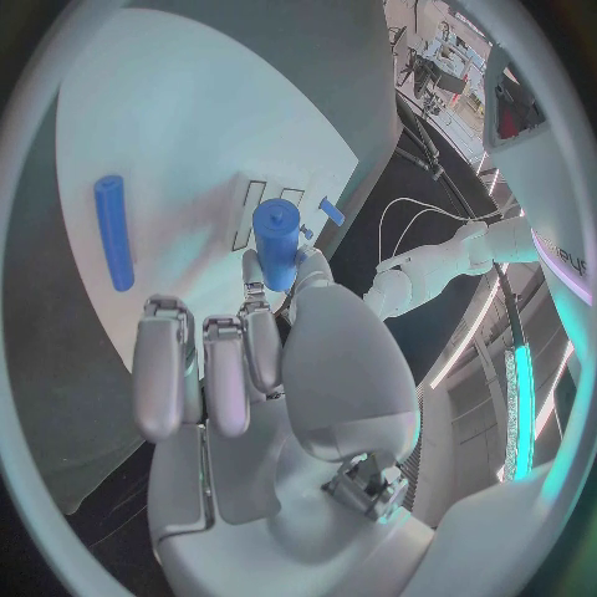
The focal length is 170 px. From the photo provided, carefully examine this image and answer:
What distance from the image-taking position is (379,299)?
13.27 inches

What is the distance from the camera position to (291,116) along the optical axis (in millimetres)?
105

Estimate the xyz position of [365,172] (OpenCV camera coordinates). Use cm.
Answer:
(18.1, -25.3, 35.5)

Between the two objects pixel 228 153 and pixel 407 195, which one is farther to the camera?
pixel 407 195

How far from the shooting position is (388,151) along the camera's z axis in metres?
0.423

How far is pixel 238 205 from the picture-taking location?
0.124m

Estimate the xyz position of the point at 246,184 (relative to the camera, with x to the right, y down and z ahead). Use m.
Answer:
(-0.036, -0.071, 0.118)

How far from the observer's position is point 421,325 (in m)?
0.888

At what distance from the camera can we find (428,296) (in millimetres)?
322

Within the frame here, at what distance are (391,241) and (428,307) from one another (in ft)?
1.645

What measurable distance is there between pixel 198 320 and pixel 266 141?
0.161 metres

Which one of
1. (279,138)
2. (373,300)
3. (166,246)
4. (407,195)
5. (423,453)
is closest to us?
(166,246)

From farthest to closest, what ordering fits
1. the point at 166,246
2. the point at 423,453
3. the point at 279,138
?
the point at 423,453, the point at 279,138, the point at 166,246

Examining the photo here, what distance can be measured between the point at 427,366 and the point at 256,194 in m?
1.345

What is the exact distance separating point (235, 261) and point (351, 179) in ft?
0.940

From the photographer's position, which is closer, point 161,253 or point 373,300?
point 161,253

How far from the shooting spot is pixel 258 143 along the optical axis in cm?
10.2

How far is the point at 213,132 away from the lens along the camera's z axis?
0.073 metres

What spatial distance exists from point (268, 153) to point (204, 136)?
0.186ft

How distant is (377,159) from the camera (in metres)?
0.383

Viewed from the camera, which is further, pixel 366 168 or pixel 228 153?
pixel 366 168

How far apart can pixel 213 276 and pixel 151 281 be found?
64 millimetres

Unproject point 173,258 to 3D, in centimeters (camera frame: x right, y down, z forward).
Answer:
(-8.6, -2.3, 10.2)
